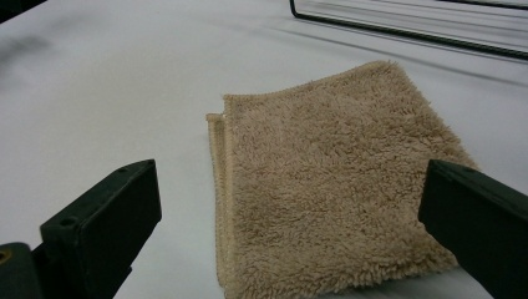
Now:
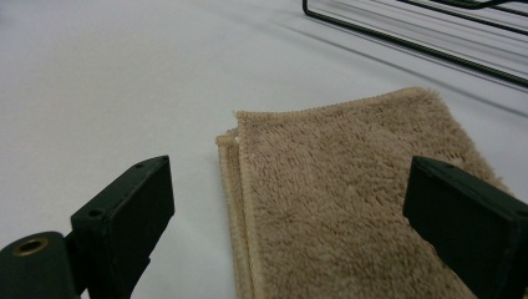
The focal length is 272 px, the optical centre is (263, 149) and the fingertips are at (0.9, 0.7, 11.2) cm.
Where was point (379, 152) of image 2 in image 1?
[340, 115]
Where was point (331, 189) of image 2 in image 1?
[297, 147]
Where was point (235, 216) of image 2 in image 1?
[218, 173]
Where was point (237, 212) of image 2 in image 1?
[220, 170]
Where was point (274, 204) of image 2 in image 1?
[249, 162]
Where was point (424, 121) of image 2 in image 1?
[383, 87]
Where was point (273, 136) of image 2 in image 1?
[254, 112]
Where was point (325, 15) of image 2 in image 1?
[312, 15]
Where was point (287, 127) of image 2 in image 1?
[266, 104]
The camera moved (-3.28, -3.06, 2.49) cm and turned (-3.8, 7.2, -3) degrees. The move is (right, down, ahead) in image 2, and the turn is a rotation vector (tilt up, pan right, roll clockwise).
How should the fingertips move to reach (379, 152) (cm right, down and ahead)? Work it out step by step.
Same point in image 1: (340, 115)
Lens distortion: small
Corrected for the turn = (340, 115) rotated by (3.8, -7.2, 3) degrees = (307, 101)
Shift in x = 307 - 379 = -72 px
Pixels from centre = 307 - 263 = 44 px
Depth = (focal length * move right - pixels from centre * move ahead) / shift = (272 * (-3.28) - 44 * 2.49) / (-72) = (-892.16 - 109.56) / (-72) = -1001.72 / (-72) = 13.9 cm
Right of the camera = (x - centre x) * depth / focal length = (379 - 263) * 13.9 / 272 = 5.9 cm
Down from the camera = (y - centre y) * depth / focal length = (152 - 149) * 13.9 / 272 = 0.2 cm
From the fingertips = (right, down, depth) - fingertips = (5.9, 0.2, 13.9) - (0.9, 0.7, 11.2) = (5.0, -0.5, 2.7) cm
Would the fingertips close on that exact spot? no
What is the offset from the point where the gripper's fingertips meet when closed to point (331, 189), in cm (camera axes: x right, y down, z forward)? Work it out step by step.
Same point in image 1: (297, 147)
Lens distortion: small
Corrected for the turn = (297, 147) rotated by (3.8, -7.2, 3) degrees = (263, 130)
Shift in x = 263 - 331 = -68 px
Pixels from centre = 263 - 263 = 0 px
Depth = (focal length * move right - pixels from centre * move ahead) / shift = (272 * (-3.28) - 0 * 2.49) / (-68) = (-892.16 - 0) / (-68) = -892.16 / (-68) = 13.1 cm
Right of the camera = (x - centre x) * depth / focal length = (331 - 263) * 13.1 / 272 = 3.3 cm
Down from the camera = (y - centre y) * depth / focal length = (189 - 149) * 13.1 / 272 = 1.9 cm
From the fingertips = (right, down, depth) - fingertips = (3.3, 1.9, 13.1) - (0.9, 0.7, 11.2) = (2.4, 1.2, 1.9) cm
Would the fingertips close on that exact spot? no
